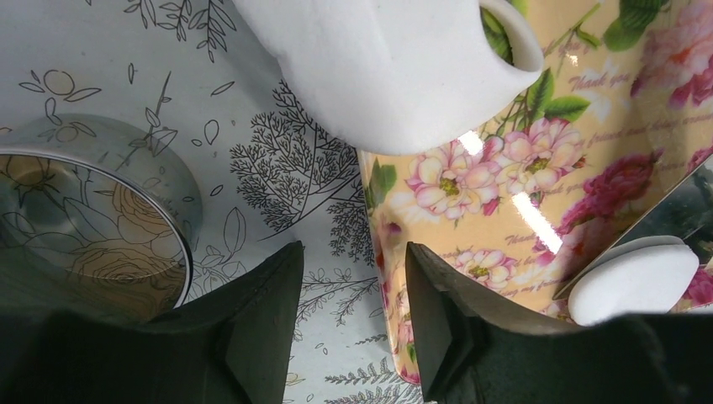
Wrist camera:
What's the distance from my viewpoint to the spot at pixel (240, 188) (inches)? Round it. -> 5 in.
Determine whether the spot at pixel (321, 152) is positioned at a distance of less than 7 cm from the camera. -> no
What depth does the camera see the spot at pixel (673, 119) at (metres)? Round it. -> Roughly 0.15 m.
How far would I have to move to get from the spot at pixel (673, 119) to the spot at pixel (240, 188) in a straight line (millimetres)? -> Roughly 180 mm in a straight line.
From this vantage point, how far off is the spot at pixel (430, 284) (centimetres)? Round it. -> I'd say 10 cm.
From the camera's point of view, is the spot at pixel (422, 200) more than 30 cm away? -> no
